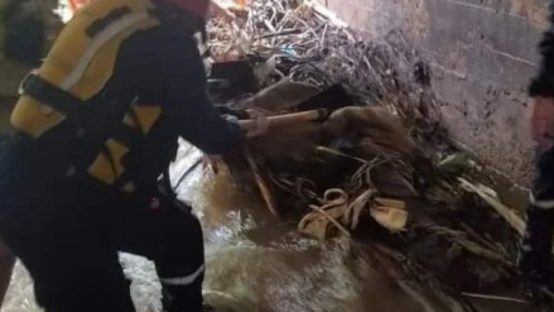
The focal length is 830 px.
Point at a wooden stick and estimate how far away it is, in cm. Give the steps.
Pixel: (288, 119)
Edges: (239, 124), (328, 114)
Size in pixels = √((328 - 239)² + (124 - 114)²) = 90 px
Actual size ≈ 38.9 cm
Depth = focal length · actual size / size in pixels = 830 · 38.9 / 90 = 358.7 cm
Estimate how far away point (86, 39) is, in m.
2.096
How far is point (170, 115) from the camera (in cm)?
230.7
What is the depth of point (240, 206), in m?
3.078
